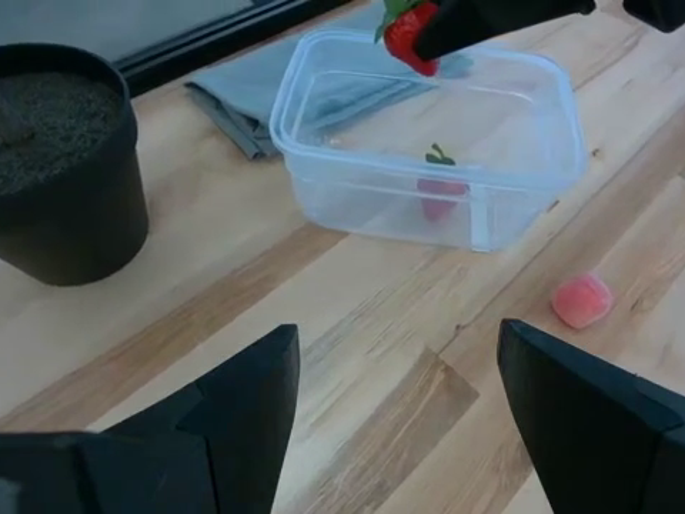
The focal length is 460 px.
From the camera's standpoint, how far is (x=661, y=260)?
31.4 cm

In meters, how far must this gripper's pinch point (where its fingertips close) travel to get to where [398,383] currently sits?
0.161

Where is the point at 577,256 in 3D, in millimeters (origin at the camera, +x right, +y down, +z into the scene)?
(163, 0, 315)

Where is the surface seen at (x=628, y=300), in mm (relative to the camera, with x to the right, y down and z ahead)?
(187, 29, 296)

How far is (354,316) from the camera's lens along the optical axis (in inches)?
11.19

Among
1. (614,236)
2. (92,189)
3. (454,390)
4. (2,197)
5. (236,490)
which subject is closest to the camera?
(236,490)

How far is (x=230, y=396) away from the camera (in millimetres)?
69

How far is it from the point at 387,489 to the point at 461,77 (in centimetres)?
26.8

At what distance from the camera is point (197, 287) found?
0.959 ft

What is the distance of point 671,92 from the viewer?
42.6cm

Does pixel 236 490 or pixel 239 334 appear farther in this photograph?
pixel 239 334

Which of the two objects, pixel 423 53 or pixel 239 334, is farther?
pixel 239 334

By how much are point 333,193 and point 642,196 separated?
24.8 centimetres

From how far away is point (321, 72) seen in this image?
0.323 m

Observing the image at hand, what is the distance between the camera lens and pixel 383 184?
0.844ft

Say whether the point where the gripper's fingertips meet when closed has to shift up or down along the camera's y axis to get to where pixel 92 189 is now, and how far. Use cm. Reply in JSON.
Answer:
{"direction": "up", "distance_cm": 5.4}

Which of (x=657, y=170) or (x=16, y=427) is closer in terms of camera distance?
(x=16, y=427)

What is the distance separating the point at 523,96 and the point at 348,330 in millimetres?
207

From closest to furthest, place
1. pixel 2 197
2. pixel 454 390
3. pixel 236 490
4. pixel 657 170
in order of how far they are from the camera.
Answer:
pixel 236 490 < pixel 2 197 < pixel 454 390 < pixel 657 170

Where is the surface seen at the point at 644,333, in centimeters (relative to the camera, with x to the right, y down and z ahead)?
(18.9, 4.8, 28.2)

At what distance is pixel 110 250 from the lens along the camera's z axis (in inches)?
10.97

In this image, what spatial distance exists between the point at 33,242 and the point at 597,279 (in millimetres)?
317

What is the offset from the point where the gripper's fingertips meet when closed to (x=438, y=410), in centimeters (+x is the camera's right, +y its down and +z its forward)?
(4.0, 6.5, 14.4)

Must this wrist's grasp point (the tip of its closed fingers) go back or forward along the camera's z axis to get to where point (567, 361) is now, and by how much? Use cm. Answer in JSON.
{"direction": "back", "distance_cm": 3.0}

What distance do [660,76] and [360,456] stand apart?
1.501ft

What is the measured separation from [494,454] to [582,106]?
1.063 ft

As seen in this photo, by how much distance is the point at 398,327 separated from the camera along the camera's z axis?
281mm
